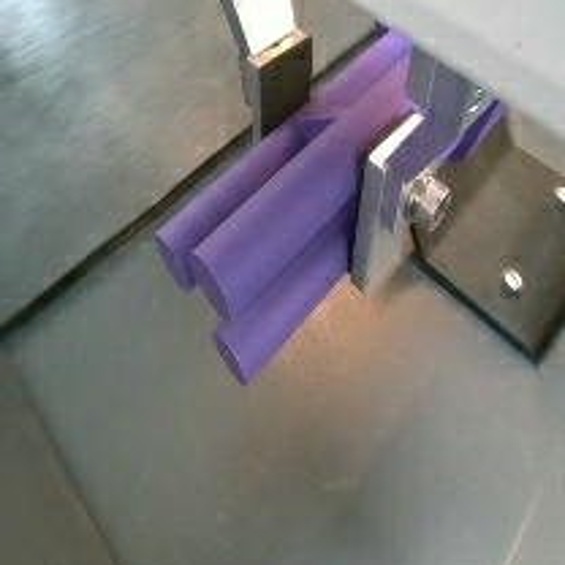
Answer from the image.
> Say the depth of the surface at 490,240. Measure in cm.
around 26.7 centimeters
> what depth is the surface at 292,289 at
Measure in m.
around 0.125 meters
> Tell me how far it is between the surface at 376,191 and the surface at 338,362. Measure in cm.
around 13.5 centimeters
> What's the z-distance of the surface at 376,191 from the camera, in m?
around 0.110 meters
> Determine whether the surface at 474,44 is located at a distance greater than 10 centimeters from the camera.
no
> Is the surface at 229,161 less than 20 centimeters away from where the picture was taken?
no
